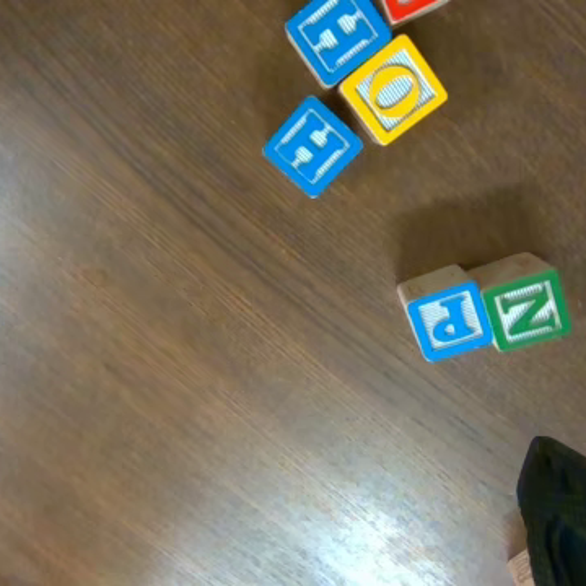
Scanning the image from right to left, is the green-faced wooden cube at (516, 282) passed before the yellow-faced cube at (394, 90)?
[a] no
[b] yes
[b] yes
In a left-right mirrored copy of the photo, which side of the green-faced wooden cube at (516, 282) is the blue-faced wooden letter cube at (314, 145) on, left or right?
[a] right
[b] left
[a] right
In a selfie-style mirrored version of this photo, is the yellow-faced cube at (394, 90) on the right side?
[a] yes
[b] no
[b] no
